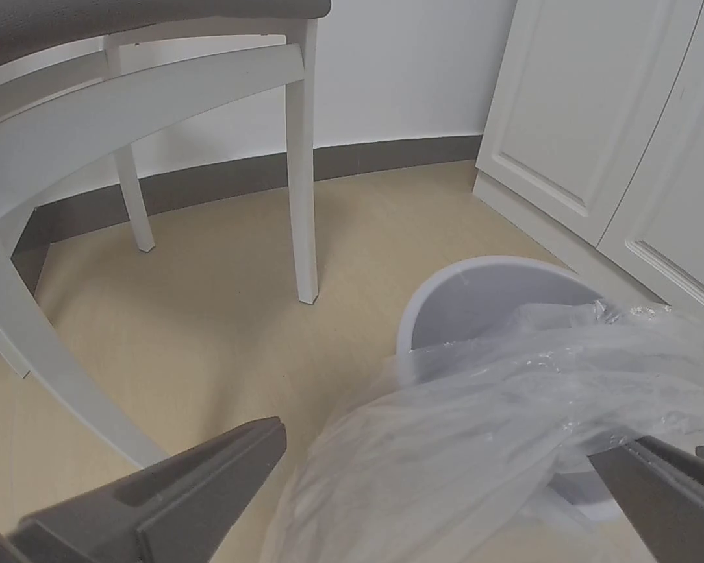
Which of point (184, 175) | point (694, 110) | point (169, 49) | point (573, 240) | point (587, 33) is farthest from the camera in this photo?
point (184, 175)

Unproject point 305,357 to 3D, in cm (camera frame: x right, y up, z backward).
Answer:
(-7.0, -11.0, -49.6)

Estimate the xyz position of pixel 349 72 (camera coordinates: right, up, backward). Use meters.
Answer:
(-0.025, 0.497, -0.728)

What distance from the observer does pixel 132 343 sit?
498 mm

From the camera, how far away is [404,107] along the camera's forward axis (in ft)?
2.790

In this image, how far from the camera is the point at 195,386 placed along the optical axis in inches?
17.89

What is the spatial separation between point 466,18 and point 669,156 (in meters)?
0.660

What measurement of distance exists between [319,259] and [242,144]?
0.343m

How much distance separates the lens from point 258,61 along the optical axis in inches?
10.20

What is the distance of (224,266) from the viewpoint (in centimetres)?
63.3

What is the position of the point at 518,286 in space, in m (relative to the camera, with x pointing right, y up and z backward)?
(0.161, -0.006, -0.300)

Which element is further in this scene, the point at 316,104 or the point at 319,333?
the point at 316,104

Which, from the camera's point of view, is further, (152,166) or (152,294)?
(152,166)

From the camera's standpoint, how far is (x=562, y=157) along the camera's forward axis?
584 mm

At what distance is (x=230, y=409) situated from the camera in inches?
17.00

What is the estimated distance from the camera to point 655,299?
47.8 cm

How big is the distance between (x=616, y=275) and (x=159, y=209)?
1.024 meters

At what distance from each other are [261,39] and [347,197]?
1.363 feet

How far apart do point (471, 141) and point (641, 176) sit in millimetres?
670

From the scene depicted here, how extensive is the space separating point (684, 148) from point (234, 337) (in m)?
0.795

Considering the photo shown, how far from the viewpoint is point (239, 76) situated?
24.3 cm

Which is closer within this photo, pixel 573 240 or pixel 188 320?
pixel 188 320

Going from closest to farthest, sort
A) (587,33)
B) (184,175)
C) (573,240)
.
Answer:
1. (587,33)
2. (573,240)
3. (184,175)
